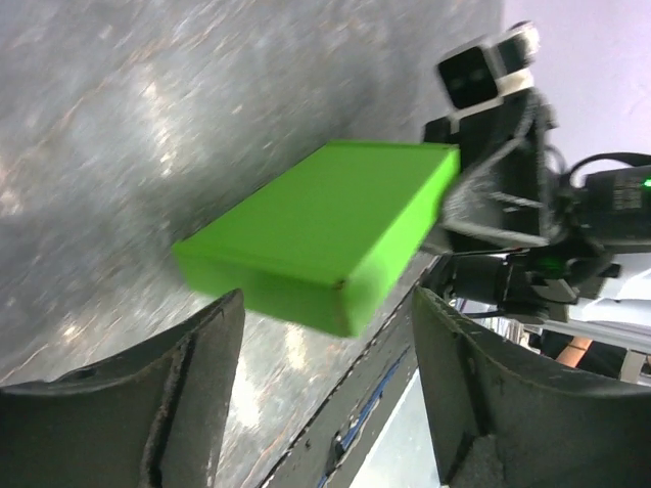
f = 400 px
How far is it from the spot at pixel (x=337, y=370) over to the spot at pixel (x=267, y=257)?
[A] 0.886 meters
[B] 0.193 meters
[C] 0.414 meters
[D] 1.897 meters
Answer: [B]
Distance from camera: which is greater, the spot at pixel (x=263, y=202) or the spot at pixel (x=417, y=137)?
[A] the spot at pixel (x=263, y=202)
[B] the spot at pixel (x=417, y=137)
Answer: [B]
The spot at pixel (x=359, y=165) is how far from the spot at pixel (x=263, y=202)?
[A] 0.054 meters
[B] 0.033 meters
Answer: [A]
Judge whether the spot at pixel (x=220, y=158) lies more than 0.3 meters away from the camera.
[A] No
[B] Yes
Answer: [A]
